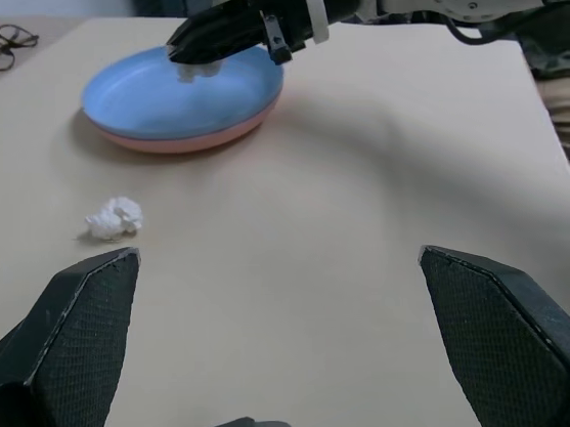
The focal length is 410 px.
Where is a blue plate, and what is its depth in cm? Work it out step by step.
Position in the image: (136, 98)
Edge pixels: (83, 93), (277, 93)
Size in pixels = 277 - 83 = 194 px
True size: about 18.7 cm
Depth = focal length * true size / size in pixels = 410 * 18.7 / 194 = 39.5 cm
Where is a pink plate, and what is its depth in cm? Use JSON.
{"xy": [175, 146], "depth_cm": 32.8}
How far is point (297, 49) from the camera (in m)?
0.32
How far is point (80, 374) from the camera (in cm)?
6.8
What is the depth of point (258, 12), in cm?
28.8
